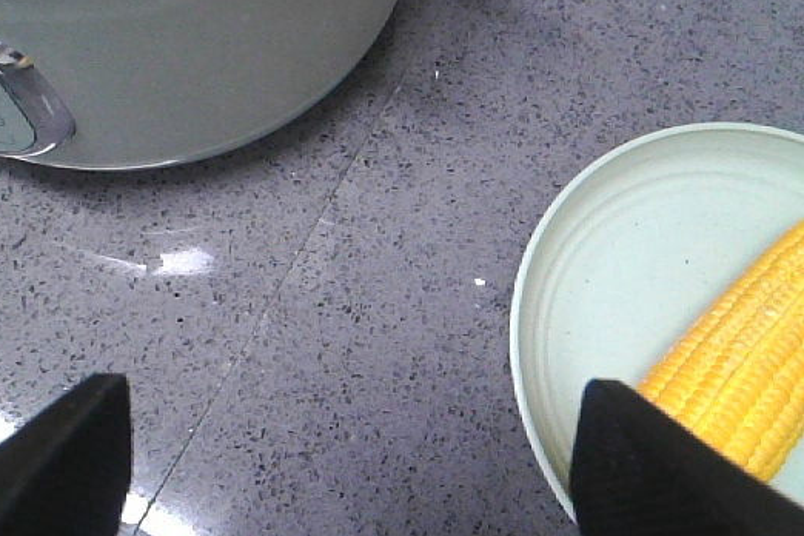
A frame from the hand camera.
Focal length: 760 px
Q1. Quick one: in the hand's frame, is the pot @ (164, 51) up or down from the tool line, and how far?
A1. The TCP, moving up or down in the gripper frame to center on the pot @ (164, 51), needs to go 4.2 centimetres up.

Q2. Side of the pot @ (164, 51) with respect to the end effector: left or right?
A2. From what I can see, left.

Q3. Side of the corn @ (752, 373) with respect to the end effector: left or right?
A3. From what I can see, right.

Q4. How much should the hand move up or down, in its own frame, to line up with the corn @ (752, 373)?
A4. For the arm to point straight at the corn @ (752, 373), its up/down shift in the gripper frame is 6.9 centimetres down.

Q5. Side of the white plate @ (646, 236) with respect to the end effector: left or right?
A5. From what I can see, right.

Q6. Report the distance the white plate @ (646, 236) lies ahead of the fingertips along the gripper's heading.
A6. Looks like 20.0 centimetres.

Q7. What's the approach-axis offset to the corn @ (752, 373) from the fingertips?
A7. Looks like 13.3 centimetres.

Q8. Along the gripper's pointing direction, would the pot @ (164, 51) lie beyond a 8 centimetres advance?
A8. yep

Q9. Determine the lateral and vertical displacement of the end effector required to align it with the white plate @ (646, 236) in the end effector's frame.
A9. Go 12.3 centimetres to the right and 4.2 centimetres down.

